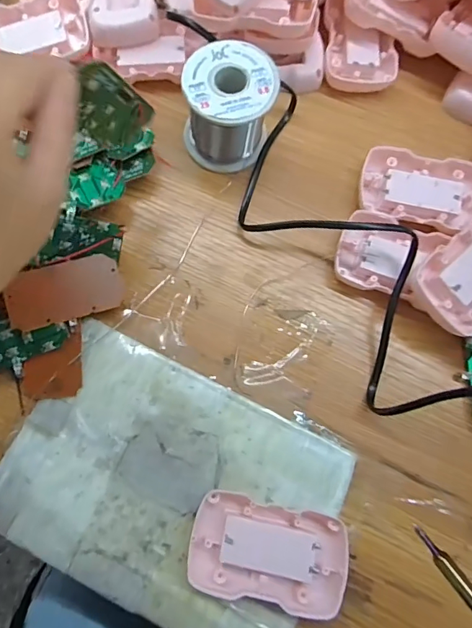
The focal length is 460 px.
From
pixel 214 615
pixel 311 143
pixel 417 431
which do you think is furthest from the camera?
pixel 311 143

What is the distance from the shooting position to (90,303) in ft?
0.996

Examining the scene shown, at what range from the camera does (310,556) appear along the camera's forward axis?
27.9 cm

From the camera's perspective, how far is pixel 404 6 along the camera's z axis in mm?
357

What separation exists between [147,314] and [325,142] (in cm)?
19.1

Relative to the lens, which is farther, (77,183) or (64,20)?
(64,20)

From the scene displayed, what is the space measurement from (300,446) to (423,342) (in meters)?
0.115

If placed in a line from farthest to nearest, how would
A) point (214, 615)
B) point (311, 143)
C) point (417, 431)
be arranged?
point (311, 143), point (417, 431), point (214, 615)

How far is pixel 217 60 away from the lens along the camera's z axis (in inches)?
11.67

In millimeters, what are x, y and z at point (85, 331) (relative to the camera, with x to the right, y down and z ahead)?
(-102, 11, 309)

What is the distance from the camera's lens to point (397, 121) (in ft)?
1.202

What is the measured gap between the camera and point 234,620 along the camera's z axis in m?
0.280

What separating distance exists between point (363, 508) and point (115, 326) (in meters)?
0.197

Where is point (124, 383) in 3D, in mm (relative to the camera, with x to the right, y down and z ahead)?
(-74, 46, 304)

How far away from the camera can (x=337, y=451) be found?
307 millimetres

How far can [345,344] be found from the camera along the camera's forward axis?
330 mm

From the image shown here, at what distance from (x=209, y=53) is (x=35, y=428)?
0.270 m

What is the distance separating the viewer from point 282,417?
0.309 metres

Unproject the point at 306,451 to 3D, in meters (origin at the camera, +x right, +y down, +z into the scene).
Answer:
(0.043, 0.087, 0.305)

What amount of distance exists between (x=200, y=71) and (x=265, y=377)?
205mm

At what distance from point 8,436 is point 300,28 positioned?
1.129ft

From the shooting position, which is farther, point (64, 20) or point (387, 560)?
point (64, 20)
